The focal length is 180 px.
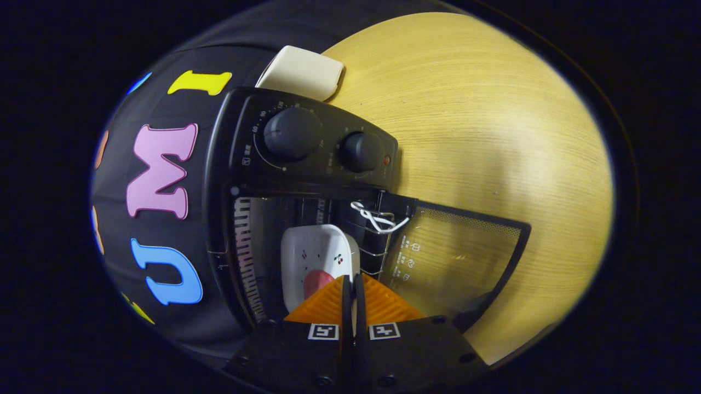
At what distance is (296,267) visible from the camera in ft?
0.701

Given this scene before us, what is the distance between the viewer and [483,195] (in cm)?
14.6

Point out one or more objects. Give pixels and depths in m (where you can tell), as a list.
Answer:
- white dish (317,254): 0.193 m
- black toaster oven (285,180): 0.107 m
- white cord (372,220)
- pale wooden table (493,137): 0.130 m

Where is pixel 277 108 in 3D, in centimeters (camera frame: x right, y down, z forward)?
(-4.9, -6.9, 9.0)

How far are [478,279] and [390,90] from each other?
0.309 metres

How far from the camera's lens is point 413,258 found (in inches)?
7.94

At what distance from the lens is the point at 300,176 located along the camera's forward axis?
11.4 cm

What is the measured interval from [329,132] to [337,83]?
1.009ft

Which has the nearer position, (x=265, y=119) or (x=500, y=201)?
(x=265, y=119)

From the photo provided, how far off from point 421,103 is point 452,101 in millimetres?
43

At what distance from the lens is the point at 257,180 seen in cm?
9.4

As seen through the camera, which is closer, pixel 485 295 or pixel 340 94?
pixel 485 295

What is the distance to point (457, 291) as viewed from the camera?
6.19 inches

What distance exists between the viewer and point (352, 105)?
0.916 feet

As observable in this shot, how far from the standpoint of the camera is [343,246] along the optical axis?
0.552 ft

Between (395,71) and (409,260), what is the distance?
32.1 cm

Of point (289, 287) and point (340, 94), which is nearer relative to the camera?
point (289, 287)

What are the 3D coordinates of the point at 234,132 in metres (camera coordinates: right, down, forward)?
(-0.068, -0.047, 0.077)
